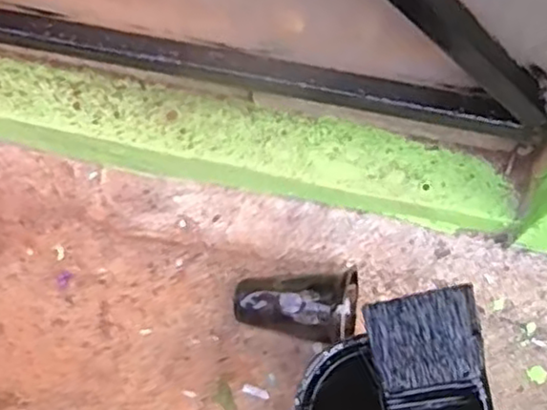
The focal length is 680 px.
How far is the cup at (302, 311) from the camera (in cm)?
53.6
